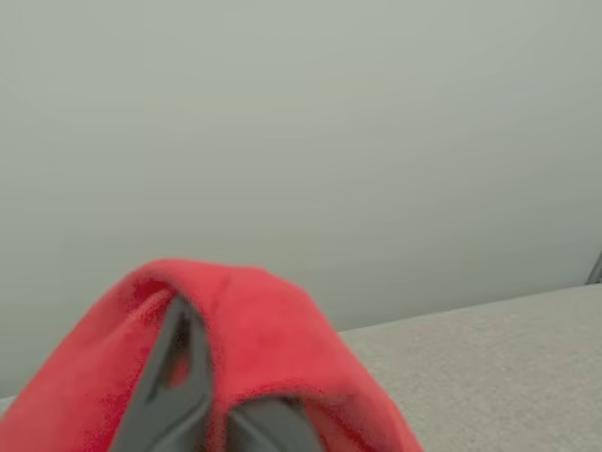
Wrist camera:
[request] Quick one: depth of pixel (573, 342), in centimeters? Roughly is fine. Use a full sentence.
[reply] Measured from the camera, pixel (573, 342) is 48 cm away.
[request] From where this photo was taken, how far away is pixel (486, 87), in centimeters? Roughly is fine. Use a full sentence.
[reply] In this image, the depth of pixel (486, 87) is roughly 71 cm.
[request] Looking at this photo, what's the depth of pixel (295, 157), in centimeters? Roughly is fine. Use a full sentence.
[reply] Pixel (295, 157) has a depth from the camera of 63 cm.
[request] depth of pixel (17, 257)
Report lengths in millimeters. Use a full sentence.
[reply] Pixel (17, 257) sits 527 mm from the camera.
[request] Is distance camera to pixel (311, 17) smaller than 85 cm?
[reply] yes
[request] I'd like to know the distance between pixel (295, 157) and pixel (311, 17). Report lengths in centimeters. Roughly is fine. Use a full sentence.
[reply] The distance separating pixel (295, 157) and pixel (311, 17) is roughly 13 cm.
